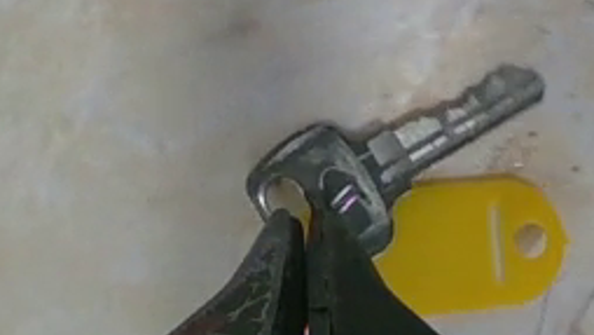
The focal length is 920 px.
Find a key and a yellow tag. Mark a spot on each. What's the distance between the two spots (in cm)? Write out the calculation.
Key: pixel (344, 174), depth ~ 15.7 cm
Yellow tag: pixel (480, 244), depth ~ 16.4 cm
Gap across the image ~ 2.8 cm
Depth gap = 16.4 - 15.7 = 0.7 cm
Total distance = sqrt(gap across the image**2 + depth gap**2) = sqrt(2.8**2 + 0.7**2) = 2.9 cm
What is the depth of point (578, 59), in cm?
15.8
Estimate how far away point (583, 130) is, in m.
0.162
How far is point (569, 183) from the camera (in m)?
0.165
